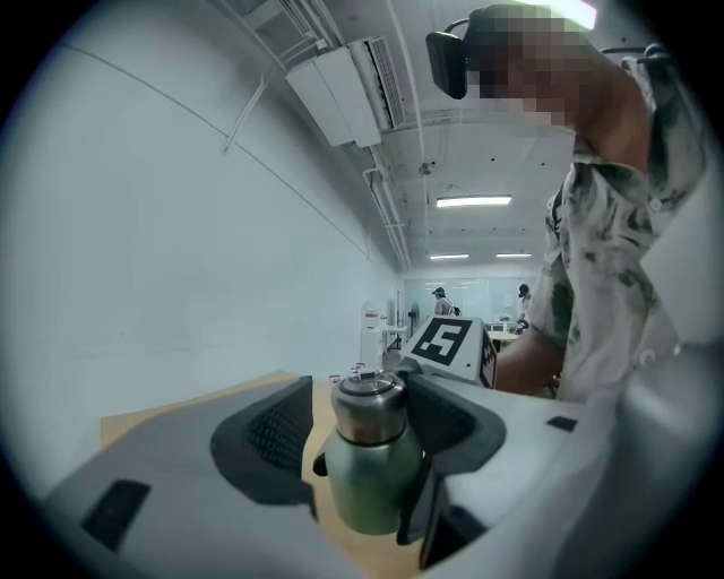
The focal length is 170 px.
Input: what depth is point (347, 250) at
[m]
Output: 2.28 metres.
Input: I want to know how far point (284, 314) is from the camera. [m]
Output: 1.18 metres.
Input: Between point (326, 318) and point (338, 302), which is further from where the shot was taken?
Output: Point (338, 302).
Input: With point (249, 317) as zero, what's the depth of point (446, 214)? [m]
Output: 3.11 metres.
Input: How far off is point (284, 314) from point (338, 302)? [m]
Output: 0.87 metres.
